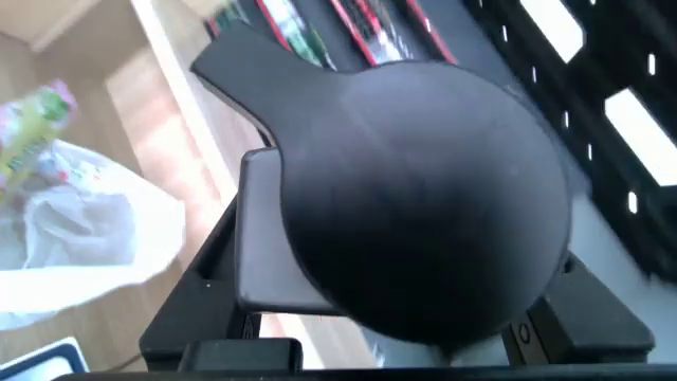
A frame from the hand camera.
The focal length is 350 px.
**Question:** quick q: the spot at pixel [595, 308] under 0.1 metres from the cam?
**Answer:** yes

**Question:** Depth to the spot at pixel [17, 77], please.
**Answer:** 0.579 metres

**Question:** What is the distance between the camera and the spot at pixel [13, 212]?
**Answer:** 0.482 metres

